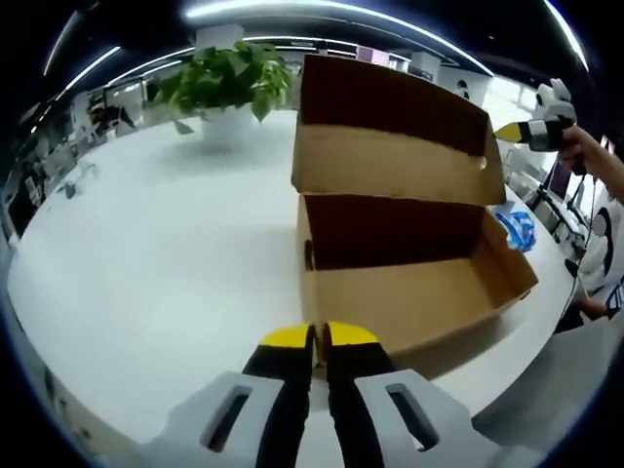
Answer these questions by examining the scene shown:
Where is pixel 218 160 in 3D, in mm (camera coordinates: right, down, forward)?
(-245, -176, 438)

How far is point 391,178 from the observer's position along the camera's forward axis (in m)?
0.216

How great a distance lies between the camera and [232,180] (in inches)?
14.69

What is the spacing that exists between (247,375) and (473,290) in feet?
1.021

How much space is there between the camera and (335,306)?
20.8cm

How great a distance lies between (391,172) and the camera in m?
0.213

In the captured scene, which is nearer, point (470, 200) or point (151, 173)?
point (470, 200)

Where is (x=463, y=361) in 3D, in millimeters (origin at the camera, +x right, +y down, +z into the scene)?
(170, 152, 163)

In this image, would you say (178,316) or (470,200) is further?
(470,200)

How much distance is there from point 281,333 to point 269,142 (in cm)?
55.4

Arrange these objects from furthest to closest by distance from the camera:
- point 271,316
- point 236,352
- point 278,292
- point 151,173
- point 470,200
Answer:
1. point 151,173
2. point 470,200
3. point 278,292
4. point 271,316
5. point 236,352

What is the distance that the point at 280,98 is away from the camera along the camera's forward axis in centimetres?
47.1

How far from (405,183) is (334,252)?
117 millimetres

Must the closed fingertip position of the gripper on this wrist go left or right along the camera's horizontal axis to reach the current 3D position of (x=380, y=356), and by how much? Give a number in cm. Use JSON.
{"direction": "right", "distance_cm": 2.8}

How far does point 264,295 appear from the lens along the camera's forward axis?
0.213 meters

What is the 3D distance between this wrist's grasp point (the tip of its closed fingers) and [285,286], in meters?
0.108

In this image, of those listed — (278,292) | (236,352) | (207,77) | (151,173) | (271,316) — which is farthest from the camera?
(151,173)

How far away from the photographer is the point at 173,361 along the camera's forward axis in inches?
5.41

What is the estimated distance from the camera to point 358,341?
3.37 inches

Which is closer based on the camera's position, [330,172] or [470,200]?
[330,172]

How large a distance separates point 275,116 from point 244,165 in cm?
51.0

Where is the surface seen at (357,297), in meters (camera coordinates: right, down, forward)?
(0.042, 0.073, 0.219)

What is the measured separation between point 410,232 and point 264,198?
0.781ft

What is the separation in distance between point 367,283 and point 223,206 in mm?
252

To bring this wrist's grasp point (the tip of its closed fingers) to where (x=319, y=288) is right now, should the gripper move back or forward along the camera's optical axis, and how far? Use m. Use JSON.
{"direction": "forward", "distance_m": 0.101}

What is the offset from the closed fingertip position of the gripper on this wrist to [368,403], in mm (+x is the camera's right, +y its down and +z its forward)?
(17, 1, -79)

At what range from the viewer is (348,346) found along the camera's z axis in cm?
8.2
